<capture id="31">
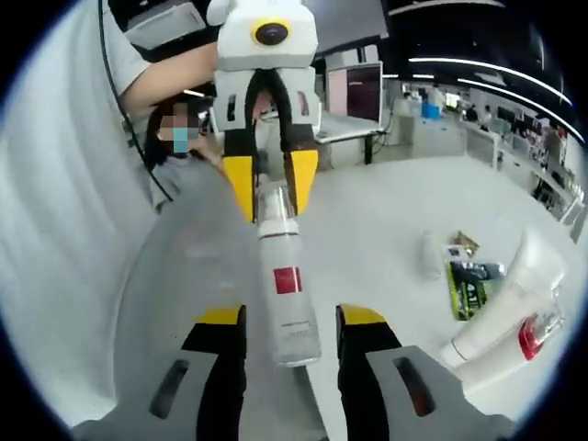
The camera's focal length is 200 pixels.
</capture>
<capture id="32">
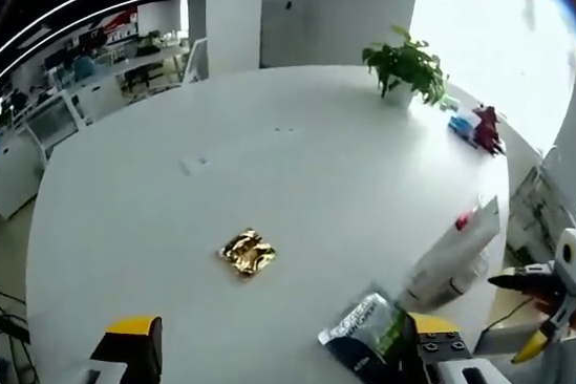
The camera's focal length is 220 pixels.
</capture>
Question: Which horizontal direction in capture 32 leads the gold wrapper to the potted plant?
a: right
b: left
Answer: a: right

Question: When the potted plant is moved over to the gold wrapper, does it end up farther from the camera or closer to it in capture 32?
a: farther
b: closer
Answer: b: closer

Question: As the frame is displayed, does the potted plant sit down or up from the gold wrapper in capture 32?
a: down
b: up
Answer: b: up

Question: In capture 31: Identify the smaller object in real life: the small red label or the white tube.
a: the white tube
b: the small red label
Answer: b: the small red label

